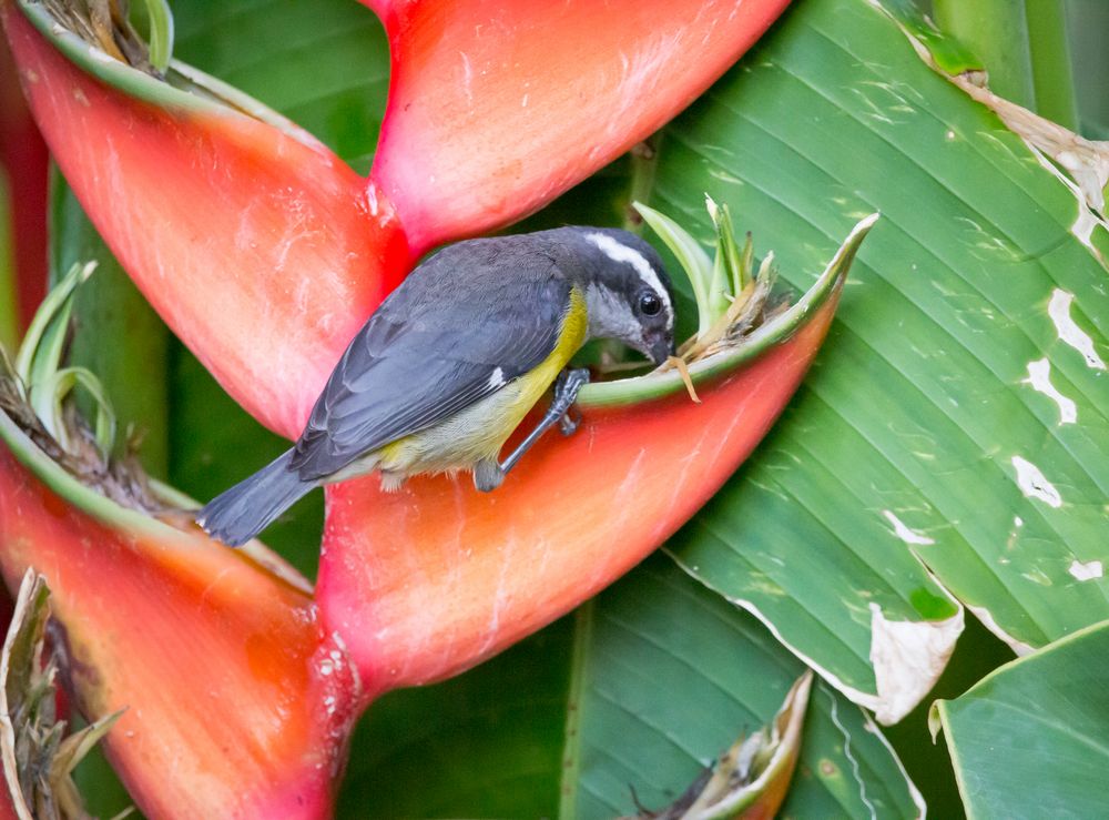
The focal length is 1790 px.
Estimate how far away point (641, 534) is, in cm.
30.7
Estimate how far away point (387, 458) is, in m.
0.316
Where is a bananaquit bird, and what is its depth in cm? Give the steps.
Location: (463, 364)
Edges: (200, 524), (652, 251)
Span in pixels = √((652 - 200)² + (524 - 251)²) = 528 px
Real span ≈ 9.7 cm
Distance from the camera = focal length × real span / span in pixels = 1790 × 9.7 / 528 = 32.9 cm
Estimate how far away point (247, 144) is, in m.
0.303
